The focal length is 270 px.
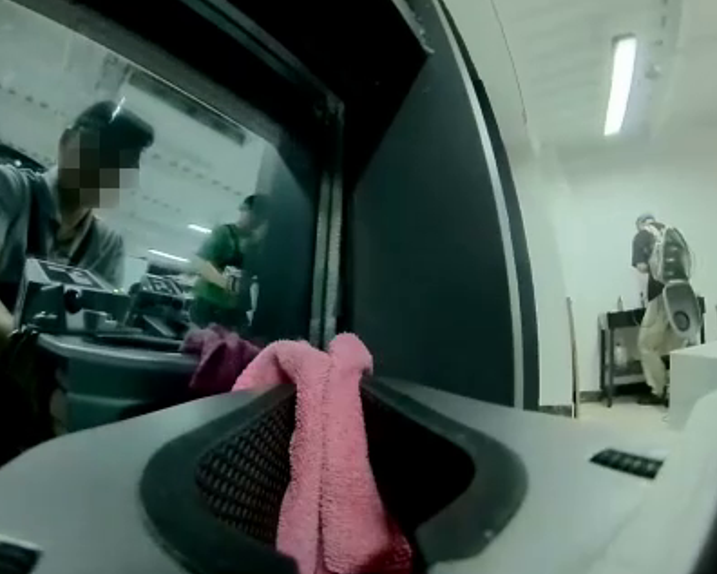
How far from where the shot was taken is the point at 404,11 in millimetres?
135

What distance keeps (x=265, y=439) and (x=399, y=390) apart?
5.2 centimetres

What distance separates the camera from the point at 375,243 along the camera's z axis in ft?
0.554

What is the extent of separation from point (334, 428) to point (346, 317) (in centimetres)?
7.5

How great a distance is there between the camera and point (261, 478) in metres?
0.090

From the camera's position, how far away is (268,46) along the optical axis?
5.79 inches

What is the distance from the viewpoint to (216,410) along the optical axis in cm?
8.1

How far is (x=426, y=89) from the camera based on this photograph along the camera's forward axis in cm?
16.1

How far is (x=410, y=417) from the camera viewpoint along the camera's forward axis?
0.274ft

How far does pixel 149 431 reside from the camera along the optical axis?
0.200 feet

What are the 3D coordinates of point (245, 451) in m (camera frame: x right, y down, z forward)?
(-0.035, 0.055, 0.079)

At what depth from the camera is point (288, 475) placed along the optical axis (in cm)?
10.9

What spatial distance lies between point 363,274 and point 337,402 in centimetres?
8.3

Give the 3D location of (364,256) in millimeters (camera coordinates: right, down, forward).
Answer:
(4, -19, 173)

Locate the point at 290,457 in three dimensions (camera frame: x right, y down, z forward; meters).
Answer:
(-0.027, 0.074, 0.108)
